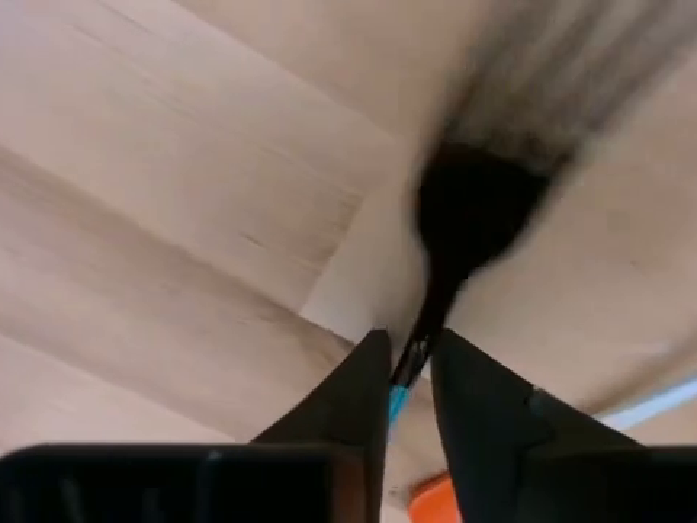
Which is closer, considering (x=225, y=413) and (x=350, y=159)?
(x=350, y=159)

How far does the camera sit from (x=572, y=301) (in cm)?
9.3

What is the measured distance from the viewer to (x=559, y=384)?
10.2 cm

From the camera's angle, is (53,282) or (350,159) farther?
(53,282)

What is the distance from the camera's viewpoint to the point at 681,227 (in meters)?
0.083

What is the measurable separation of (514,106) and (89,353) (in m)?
0.109

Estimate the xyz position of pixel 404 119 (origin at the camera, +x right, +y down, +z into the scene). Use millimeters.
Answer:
(10, -25, 82)

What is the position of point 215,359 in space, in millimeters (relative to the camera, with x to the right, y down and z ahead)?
(-31, 23, 111)

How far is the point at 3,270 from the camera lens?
0.352 ft

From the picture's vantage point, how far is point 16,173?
96 mm

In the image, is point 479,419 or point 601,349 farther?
point 601,349

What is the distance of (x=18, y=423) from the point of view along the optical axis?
0.426ft

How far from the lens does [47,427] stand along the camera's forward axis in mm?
129

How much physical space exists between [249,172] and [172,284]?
0.032m

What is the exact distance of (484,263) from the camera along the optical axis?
8.8cm

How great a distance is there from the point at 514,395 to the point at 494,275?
0.026 m

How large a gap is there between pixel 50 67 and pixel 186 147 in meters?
0.027

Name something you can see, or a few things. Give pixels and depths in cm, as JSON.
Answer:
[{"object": "orange handle", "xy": [436, 500], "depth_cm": 12.2}, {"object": "slim blue-handled utensil", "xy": [401, 391], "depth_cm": 10.4}]
